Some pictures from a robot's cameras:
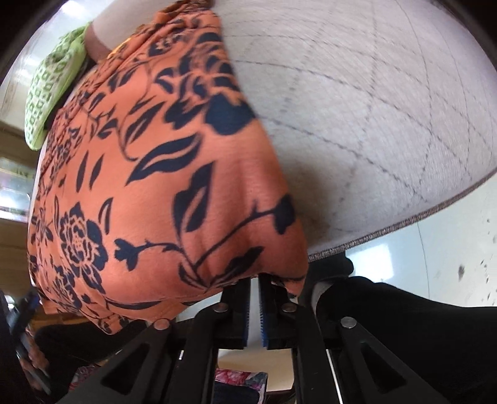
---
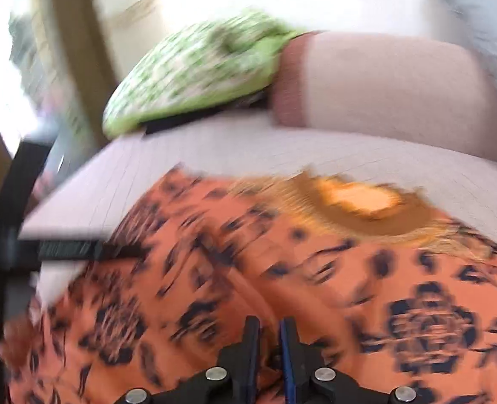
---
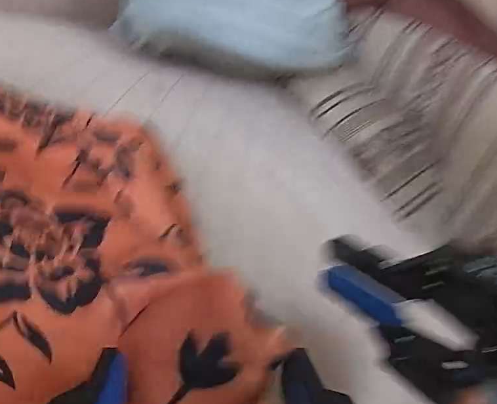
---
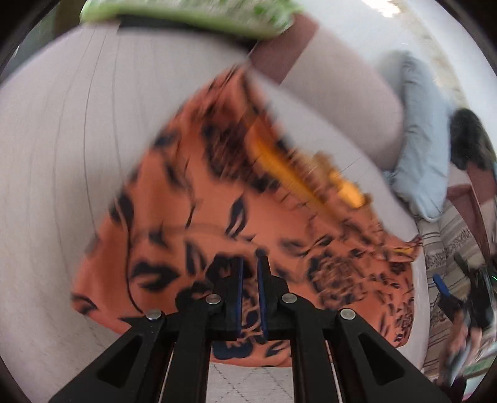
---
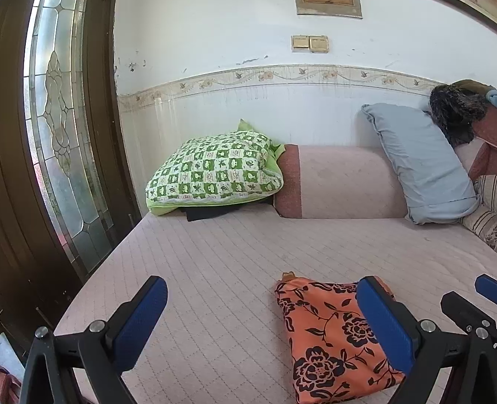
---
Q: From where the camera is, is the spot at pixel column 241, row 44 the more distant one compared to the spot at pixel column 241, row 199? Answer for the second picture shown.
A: Yes.
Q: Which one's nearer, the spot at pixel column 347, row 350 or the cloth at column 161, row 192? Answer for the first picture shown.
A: The spot at pixel column 347, row 350.
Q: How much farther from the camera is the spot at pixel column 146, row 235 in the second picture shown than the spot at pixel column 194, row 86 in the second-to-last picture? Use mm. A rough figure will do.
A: 48 mm.
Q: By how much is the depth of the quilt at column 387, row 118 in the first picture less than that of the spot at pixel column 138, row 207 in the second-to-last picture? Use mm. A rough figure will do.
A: 51 mm.
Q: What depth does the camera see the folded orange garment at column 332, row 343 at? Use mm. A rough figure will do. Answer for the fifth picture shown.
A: 295 mm.
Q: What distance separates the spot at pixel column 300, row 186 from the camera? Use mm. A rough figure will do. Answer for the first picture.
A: 78 mm.
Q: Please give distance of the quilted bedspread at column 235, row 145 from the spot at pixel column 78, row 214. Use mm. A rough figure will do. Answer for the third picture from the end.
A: 261 mm.
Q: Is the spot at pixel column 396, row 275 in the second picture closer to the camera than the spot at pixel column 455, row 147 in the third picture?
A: Yes.
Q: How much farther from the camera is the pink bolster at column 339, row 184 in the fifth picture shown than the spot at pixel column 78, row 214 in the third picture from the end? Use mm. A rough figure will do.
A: 604 mm.
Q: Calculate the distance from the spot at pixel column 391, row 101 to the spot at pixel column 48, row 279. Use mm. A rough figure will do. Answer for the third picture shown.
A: 642 mm.
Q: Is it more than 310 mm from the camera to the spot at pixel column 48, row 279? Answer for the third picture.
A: No.
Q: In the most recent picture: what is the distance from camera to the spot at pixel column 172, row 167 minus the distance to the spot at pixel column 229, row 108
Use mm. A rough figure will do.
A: -244 mm.
